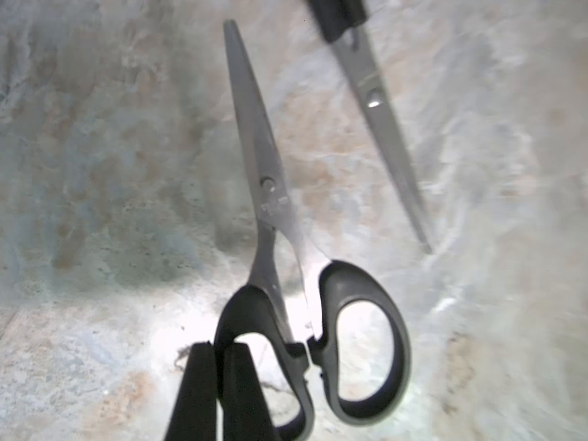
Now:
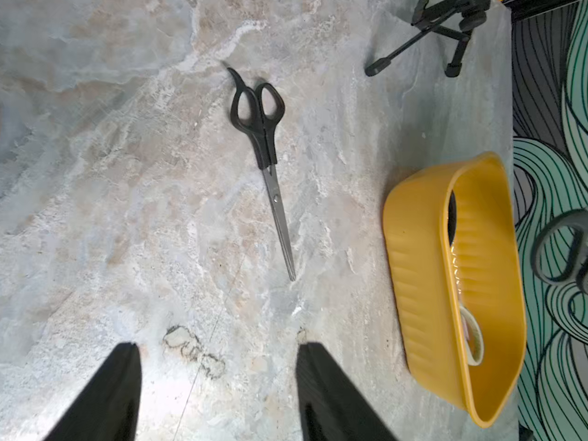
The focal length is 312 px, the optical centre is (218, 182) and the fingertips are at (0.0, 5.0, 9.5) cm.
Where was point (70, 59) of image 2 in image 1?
out of view
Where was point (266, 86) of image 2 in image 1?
out of view
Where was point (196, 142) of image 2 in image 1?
[168, 25]
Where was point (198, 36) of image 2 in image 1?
out of view
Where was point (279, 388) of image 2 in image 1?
[411, 426]
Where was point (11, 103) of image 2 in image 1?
out of view
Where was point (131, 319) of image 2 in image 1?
[115, 341]
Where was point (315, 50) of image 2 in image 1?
out of view
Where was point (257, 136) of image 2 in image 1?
out of view
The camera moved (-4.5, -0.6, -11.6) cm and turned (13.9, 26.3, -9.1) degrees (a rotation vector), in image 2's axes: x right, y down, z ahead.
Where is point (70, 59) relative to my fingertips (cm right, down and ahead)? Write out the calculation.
In image 1: out of view, so can't triangulate
Depth ~ 17.7 cm
Right of the camera ~ -8.5 cm
Down from the camera ~ -6.5 cm
From the fingertips = (right, down, depth) - fingertips = (-8.5, -6.5, 17.7) - (0.0, 5.0, 9.5) = (-8.5, -11.5, 8.2) cm
If I closed now, would that point be between the fingertips? no
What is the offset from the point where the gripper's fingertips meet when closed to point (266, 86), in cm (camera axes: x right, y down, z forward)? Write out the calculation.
In image 1: out of view, so can't triangulate
Depth ~ 24.7 cm
Right of the camera ~ 3.8 cm
Down from the camera ~ -7.1 cm
From the fingertips = (right, down, depth) - fingertips = (3.8, -7.1, 24.7) - (0.0, 5.0, 9.5) = (3.8, -12.1, 15.2) cm
If I closed now, would that point be between the fingertips? no
